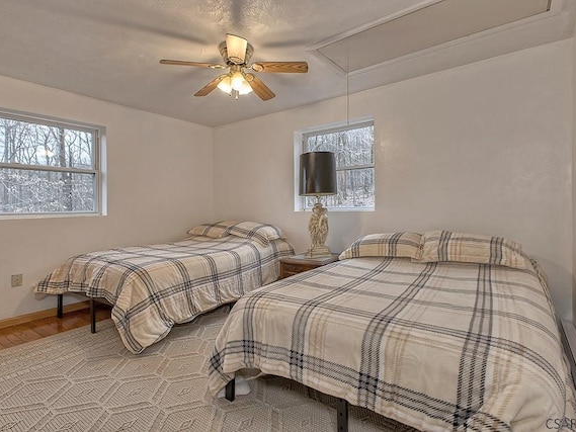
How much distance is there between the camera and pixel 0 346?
239 cm

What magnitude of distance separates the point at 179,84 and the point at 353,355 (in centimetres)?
282

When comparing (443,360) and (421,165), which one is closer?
(443,360)

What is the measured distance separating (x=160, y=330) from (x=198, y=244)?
1363 millimetres

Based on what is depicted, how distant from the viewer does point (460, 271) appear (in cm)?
206

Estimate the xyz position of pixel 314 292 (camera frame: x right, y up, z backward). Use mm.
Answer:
(135, -396, -1605)

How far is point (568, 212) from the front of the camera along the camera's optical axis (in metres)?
2.32

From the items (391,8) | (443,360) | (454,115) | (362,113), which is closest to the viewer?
(443,360)

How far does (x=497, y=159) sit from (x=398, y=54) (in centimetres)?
118

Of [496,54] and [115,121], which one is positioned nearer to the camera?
[496,54]

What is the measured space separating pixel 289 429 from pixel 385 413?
0.54 m

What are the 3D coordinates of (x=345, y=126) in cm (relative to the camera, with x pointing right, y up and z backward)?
(65, 100, -351)

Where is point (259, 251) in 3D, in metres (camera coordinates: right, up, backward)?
(-0.31, -0.38, -3.35)

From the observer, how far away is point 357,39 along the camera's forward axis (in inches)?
88.2

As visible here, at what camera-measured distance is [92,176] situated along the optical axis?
3.47 meters

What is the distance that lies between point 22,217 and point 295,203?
8.98 ft

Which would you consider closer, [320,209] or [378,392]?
[378,392]

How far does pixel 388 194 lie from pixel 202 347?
2.17 m

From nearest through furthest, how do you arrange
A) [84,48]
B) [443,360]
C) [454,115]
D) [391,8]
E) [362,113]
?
[443,360] → [391,8] → [84,48] → [454,115] → [362,113]

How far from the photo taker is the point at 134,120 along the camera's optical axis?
12.0 ft

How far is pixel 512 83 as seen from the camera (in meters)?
2.50

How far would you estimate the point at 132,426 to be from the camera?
1493 millimetres

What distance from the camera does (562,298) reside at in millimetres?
2359
